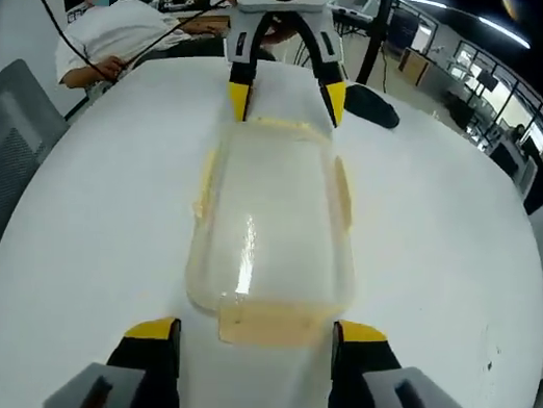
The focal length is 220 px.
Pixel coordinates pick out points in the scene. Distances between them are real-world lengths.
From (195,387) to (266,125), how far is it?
0.811 ft

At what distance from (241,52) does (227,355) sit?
0.254 meters

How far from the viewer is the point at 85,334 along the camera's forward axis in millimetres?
90

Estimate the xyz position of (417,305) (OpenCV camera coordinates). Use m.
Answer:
(0.127, 0.083, 0.142)

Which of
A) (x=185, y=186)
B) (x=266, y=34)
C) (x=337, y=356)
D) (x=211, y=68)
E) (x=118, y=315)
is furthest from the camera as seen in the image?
(x=211, y=68)

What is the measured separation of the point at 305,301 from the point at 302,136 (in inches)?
6.65

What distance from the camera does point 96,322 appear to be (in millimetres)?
98

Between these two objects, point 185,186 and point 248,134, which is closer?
point 185,186

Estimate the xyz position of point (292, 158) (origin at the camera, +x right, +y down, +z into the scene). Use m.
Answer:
(0.021, -0.044, 0.208)

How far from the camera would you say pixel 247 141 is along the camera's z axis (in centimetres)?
21.3

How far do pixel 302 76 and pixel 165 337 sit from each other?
405mm

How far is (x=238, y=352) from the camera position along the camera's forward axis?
11.0 centimetres

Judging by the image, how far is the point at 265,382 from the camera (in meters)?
0.101

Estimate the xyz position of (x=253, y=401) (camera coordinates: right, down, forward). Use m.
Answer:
(-0.008, 0.119, 0.092)

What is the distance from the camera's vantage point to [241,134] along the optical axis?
0.717ft

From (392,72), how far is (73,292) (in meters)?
4.760

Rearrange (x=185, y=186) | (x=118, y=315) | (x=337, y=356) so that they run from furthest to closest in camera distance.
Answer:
1. (x=185, y=186)
2. (x=118, y=315)
3. (x=337, y=356)

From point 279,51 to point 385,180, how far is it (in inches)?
92.12

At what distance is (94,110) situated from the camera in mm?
226

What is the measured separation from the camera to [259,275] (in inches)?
5.51

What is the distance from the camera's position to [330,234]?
166mm

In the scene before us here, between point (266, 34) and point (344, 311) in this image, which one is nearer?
point (344, 311)

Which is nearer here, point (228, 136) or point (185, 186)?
point (185, 186)
